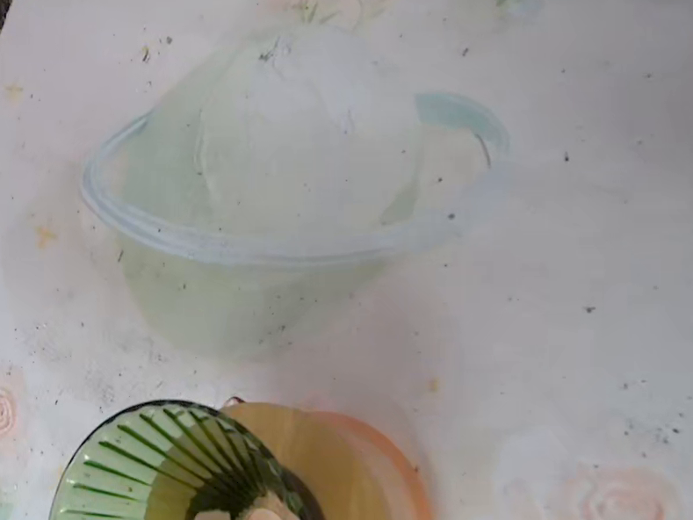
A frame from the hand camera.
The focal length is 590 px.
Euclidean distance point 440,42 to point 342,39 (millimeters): 55
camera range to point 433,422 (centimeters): 30
